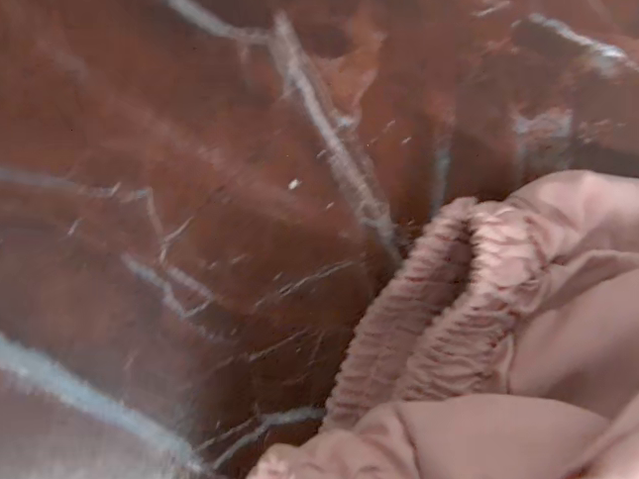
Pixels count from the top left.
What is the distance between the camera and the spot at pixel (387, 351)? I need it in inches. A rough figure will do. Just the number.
8

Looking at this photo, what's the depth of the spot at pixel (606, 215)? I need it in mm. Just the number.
215

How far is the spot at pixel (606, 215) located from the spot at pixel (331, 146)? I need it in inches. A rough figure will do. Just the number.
4

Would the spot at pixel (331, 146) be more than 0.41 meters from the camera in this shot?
No

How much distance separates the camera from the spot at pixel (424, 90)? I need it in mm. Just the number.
201

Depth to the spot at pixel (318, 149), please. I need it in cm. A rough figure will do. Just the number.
19

